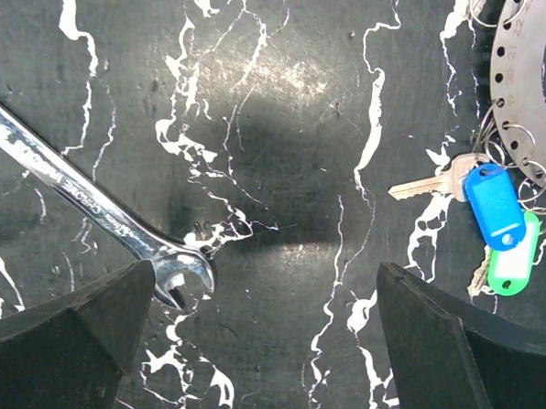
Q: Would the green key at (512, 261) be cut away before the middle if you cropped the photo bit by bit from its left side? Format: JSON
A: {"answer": "no"}
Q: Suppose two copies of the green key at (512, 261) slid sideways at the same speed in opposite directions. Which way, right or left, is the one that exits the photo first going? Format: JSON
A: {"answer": "right"}
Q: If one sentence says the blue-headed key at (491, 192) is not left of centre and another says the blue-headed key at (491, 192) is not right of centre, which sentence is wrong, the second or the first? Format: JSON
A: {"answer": "the second"}
